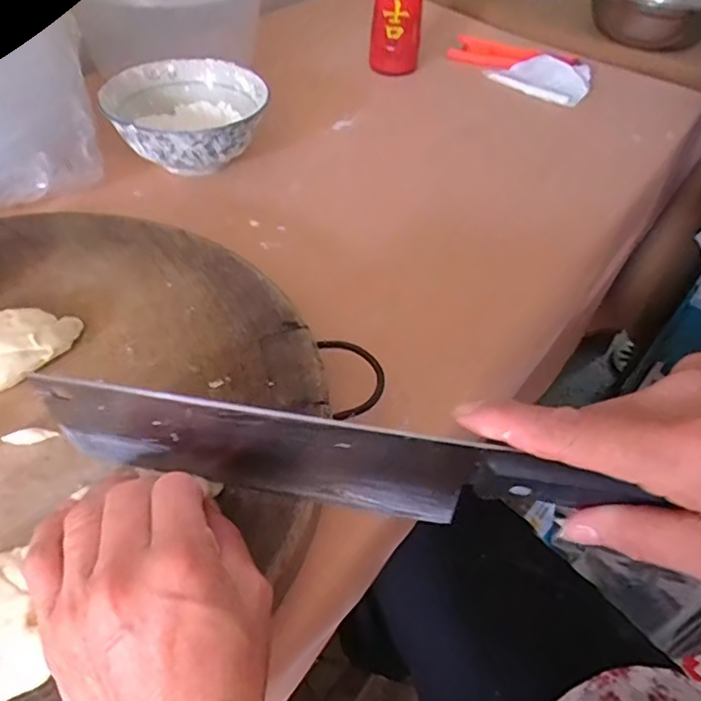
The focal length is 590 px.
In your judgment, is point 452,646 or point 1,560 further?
point 452,646

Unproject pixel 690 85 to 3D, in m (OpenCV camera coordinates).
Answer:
(0.438, -0.341, 0.758)

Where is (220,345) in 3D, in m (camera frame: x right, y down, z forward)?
(-0.079, -0.003, 0.356)

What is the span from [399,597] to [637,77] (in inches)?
27.78

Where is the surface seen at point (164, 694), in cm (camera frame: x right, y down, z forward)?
(-6.2, 11.4, 19.4)

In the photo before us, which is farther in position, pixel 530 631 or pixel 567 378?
pixel 567 378

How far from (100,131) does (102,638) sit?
481mm

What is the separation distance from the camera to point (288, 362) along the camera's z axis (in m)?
0.353

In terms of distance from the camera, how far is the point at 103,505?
0.764 feet

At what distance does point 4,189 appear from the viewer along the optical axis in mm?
481

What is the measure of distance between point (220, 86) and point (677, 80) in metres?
0.589

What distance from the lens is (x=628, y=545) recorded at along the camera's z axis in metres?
0.205

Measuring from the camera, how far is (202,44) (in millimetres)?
725

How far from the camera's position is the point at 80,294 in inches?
15.03

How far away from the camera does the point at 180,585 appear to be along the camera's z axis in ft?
0.654

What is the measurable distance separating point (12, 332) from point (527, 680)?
1.320 ft

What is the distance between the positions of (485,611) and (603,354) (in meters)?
1.095

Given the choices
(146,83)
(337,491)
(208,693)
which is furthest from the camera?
(146,83)

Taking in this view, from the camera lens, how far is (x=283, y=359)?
1.162ft

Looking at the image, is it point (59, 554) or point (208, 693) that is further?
point (59, 554)

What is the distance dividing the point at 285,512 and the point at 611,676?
247 mm

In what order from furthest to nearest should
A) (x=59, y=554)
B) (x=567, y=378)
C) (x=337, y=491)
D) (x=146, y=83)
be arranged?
1. (x=567, y=378)
2. (x=146, y=83)
3. (x=337, y=491)
4. (x=59, y=554)

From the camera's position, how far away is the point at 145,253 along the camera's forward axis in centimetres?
41.3
